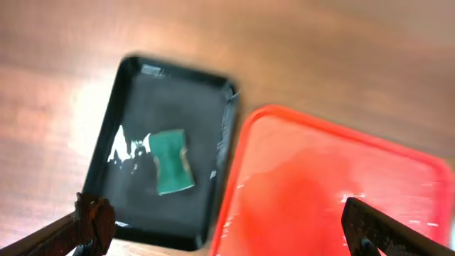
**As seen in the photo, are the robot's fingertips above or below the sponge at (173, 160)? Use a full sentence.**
In the photo, the robot's fingertips are below the sponge at (173, 160).

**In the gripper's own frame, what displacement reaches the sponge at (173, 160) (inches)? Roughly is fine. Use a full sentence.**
Measured from the fingertips in the gripper's own frame, the sponge at (173, 160) lies 3 inches to the left, 5 inches down and 9 inches forward.

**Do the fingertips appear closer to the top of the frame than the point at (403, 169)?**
Nope.

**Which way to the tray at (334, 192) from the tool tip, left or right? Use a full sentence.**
Relative to the end effector, the tray at (334, 192) falls on the right.

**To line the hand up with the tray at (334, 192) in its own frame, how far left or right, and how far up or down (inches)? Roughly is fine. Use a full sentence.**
In the tool frame, pointing the fingers straight at the tray at (334, 192) calls for a shift of 7 inches to the right and 8 inches down.

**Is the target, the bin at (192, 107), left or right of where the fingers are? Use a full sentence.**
To grasp the bin at (192, 107), the jaws have to slide left.

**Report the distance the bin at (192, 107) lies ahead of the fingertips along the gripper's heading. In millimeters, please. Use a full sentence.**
Counting only the direction the gripper points, the bin at (192, 107) is ahead of the jaw tips by 294 millimeters.

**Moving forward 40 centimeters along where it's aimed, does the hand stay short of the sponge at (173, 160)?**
Nope.

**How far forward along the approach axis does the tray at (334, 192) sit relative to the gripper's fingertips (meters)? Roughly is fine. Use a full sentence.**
The forward offset of the tray at (334, 192) from the gripper's fingertips along the approach axis is 0.24 meters.

